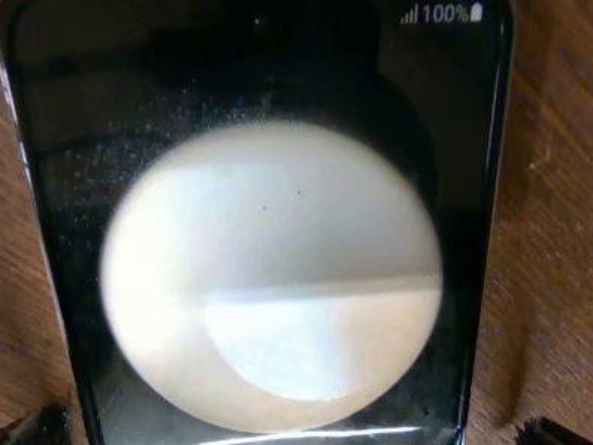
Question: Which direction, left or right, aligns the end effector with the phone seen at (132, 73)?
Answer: left

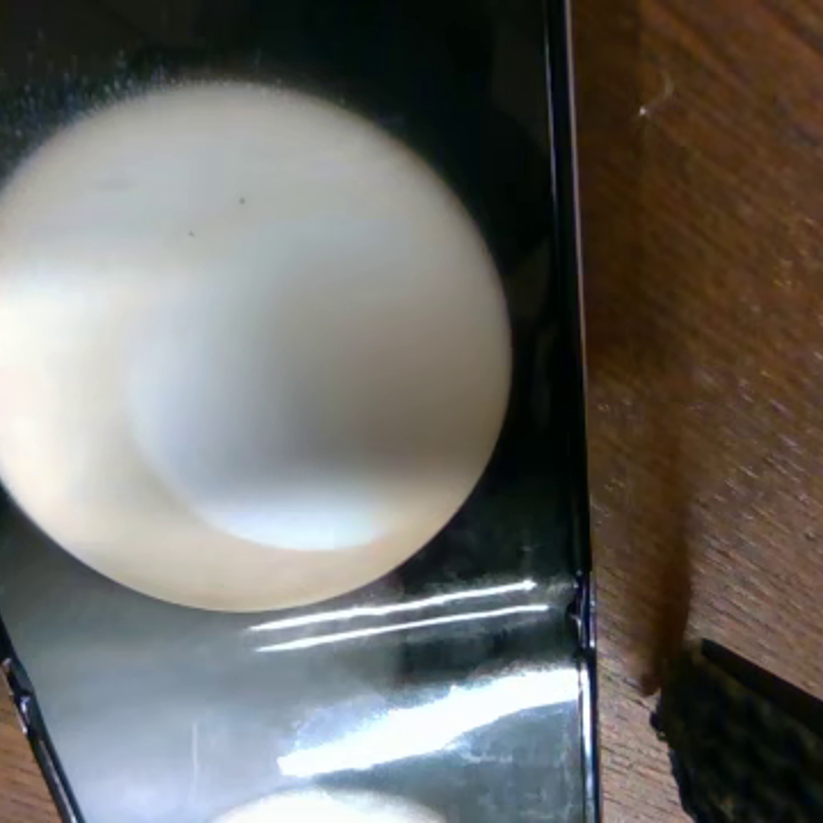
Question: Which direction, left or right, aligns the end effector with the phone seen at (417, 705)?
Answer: right

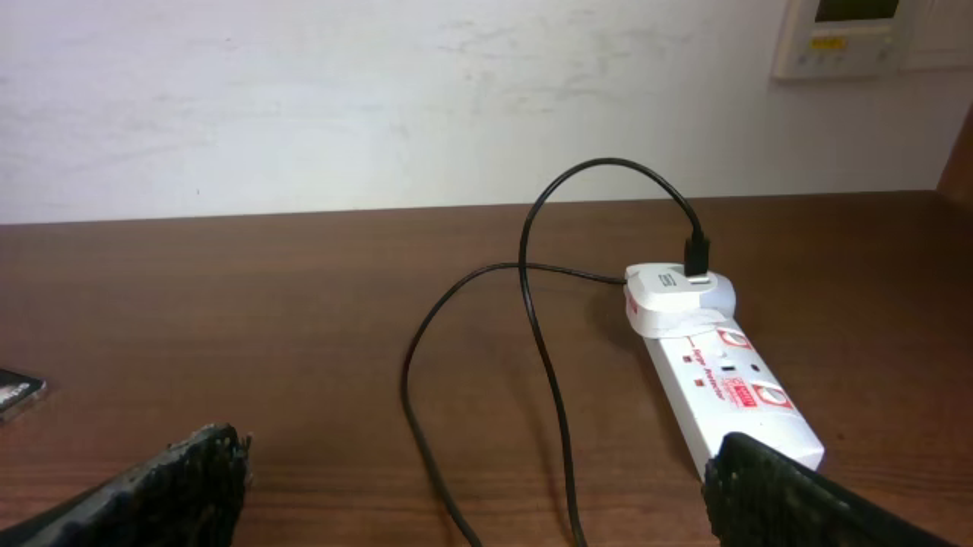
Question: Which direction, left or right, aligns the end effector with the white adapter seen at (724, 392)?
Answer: right

